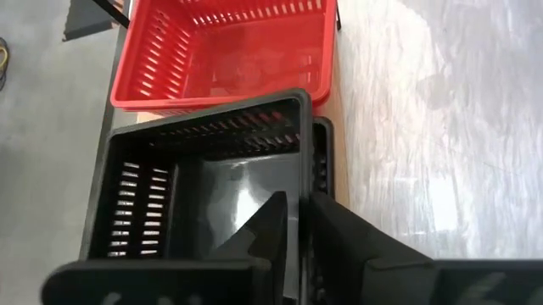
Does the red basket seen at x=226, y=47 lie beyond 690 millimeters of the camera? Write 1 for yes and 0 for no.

0

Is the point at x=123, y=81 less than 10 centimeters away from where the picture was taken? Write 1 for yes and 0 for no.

0

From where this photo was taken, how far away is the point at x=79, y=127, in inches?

Approximately 60.5 inches.

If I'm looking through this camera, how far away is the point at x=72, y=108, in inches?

Approximately 62.8 inches.

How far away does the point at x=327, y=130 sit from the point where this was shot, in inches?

Approximately 5.1 inches.

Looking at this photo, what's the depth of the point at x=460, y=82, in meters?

Approximately 0.225 meters.

